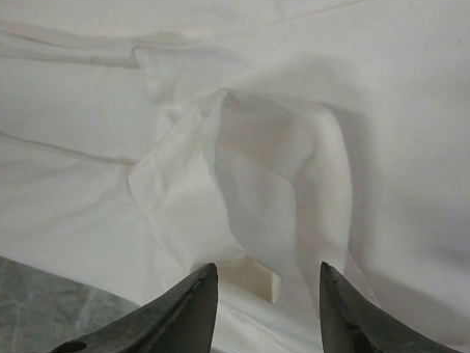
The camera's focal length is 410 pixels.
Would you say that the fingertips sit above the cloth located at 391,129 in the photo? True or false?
False
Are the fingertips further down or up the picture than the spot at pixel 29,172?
Down
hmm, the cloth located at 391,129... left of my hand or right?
right
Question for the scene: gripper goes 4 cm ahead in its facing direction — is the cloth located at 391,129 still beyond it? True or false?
True
